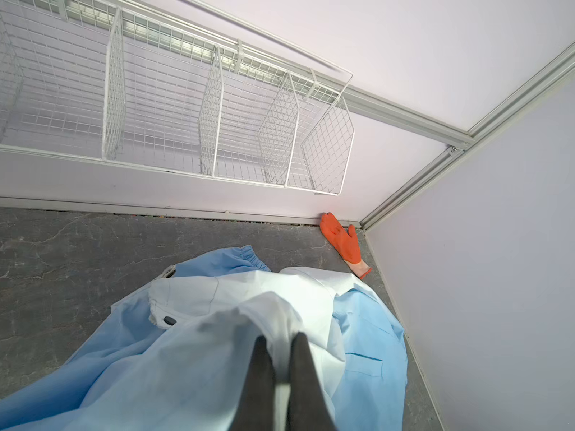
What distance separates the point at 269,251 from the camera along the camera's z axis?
0.656 meters

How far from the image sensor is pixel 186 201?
23.56 inches

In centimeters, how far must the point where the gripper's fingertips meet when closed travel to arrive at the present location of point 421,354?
79.5

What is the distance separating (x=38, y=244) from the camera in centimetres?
42.9

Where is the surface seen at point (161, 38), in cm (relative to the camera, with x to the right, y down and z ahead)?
(-16.2, -21.2, 29.9)

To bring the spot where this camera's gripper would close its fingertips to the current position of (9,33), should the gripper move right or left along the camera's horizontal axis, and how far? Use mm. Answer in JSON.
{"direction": "left", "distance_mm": 327}

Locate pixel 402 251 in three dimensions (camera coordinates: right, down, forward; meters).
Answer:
(0.371, 0.110, 0.811)

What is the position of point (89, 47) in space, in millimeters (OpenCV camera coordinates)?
(-268, -211, 310)

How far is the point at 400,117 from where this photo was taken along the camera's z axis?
507 mm

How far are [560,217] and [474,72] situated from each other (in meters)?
0.328

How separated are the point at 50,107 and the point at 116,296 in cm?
31.6

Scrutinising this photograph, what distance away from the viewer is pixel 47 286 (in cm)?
40.5

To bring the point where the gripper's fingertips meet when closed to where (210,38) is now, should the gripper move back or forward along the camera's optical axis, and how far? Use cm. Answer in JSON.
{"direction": "forward", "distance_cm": 21.7}

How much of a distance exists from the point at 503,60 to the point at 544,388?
62.6cm

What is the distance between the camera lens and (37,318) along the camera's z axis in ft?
1.245

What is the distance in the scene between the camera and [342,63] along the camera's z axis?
15.90 inches

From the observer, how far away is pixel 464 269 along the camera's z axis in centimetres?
66.0

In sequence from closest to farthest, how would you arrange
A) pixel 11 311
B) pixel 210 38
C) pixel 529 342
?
1. pixel 210 38
2. pixel 11 311
3. pixel 529 342

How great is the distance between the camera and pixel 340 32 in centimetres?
36.3

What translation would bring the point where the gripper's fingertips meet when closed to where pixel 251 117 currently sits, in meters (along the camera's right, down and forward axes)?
(-0.063, -0.222, 0.355)

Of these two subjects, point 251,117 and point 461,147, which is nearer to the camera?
point 251,117

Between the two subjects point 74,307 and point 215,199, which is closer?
point 74,307

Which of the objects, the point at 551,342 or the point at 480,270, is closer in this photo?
the point at 551,342

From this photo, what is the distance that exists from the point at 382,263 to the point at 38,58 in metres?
0.941

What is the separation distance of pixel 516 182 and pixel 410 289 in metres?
0.375

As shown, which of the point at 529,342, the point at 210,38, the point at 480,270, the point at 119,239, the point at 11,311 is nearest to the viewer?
the point at 210,38

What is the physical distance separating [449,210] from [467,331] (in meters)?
0.297
